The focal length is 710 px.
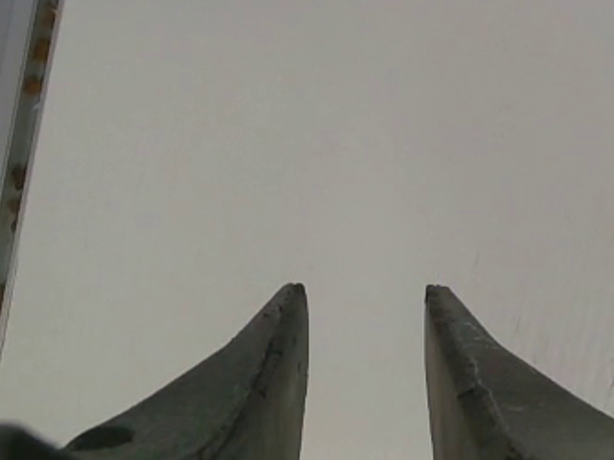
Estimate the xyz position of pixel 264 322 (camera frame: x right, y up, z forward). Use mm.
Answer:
(-7, -16, 122)

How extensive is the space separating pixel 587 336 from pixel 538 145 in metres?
0.082

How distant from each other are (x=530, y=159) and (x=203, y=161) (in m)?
0.132

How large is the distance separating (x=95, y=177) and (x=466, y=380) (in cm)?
22.8

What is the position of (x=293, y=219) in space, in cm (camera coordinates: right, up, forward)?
(-0.5, 0.4, 28.8)

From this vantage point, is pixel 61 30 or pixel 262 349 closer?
pixel 262 349

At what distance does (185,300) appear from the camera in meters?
0.292

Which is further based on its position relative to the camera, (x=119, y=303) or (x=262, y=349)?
(x=119, y=303)

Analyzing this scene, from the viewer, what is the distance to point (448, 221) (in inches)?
11.23

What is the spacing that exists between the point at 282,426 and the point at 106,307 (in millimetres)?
205

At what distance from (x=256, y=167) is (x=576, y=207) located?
13.1 cm

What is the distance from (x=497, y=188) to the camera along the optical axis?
0.929 ft

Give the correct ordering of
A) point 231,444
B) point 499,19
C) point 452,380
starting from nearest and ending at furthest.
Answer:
point 231,444
point 452,380
point 499,19

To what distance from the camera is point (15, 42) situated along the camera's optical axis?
0.310 meters

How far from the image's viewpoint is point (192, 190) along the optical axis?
0.289 metres

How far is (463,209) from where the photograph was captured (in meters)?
0.285

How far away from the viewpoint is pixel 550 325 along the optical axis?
28.6 cm

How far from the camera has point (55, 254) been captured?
29.3cm

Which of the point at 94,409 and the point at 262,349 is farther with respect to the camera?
the point at 94,409

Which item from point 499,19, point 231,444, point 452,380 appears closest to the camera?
point 231,444

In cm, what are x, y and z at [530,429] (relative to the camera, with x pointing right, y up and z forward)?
(2.4, -2.1, 7.4)

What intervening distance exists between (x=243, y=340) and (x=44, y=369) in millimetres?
210

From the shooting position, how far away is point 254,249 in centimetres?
29.0
